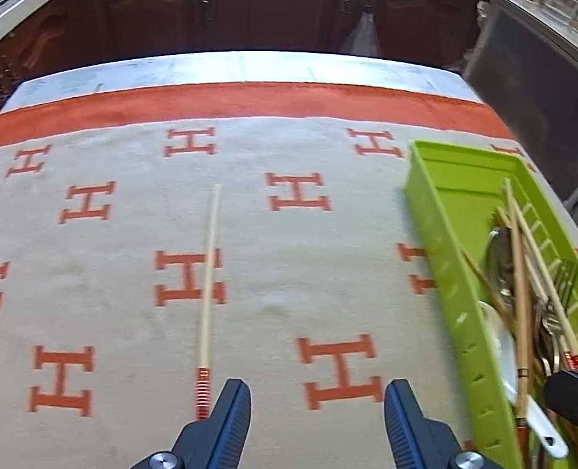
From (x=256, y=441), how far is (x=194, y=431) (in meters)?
0.114

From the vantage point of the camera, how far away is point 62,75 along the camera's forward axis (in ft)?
1.479

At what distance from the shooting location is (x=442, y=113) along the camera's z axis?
1.388ft

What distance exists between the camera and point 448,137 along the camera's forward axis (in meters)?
0.390

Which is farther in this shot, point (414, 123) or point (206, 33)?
point (206, 33)

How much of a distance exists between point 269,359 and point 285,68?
380 mm

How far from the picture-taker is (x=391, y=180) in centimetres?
32.9

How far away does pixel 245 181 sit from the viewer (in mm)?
312

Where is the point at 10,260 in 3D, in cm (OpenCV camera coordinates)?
(-22.1, 1.2, 24.5)

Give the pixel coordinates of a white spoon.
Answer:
[500, 348]

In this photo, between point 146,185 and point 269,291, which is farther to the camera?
point 146,185

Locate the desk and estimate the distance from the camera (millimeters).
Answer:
(229, 74), 441 millimeters

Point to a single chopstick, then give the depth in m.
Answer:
(209, 279), 0.246 m

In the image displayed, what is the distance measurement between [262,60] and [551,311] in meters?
0.439

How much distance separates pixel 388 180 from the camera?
328 mm

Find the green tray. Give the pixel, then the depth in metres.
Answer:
(454, 267), 0.227 metres

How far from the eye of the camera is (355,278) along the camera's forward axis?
259mm

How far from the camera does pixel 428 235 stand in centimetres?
27.3

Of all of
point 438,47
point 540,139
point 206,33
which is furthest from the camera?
point 438,47

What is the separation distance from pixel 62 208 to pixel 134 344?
148mm

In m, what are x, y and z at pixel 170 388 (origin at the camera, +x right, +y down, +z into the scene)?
(-0.070, 0.086, 0.200)

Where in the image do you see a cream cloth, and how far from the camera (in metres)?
(130, 230), 0.271 metres
